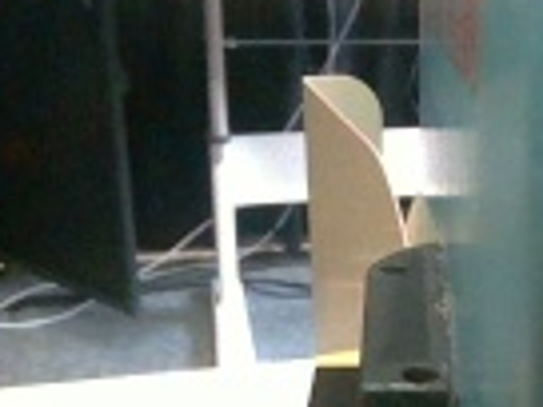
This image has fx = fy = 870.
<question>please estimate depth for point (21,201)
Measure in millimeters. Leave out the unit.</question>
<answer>1838</answer>
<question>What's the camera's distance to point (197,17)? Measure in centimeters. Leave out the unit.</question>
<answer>188.2</answer>
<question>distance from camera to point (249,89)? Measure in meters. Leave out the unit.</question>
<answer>1.930</answer>
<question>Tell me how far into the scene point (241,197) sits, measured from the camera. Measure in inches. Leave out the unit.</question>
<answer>73.5</answer>
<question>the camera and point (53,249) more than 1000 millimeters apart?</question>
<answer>yes</answer>
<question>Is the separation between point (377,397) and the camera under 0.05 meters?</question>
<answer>no</answer>
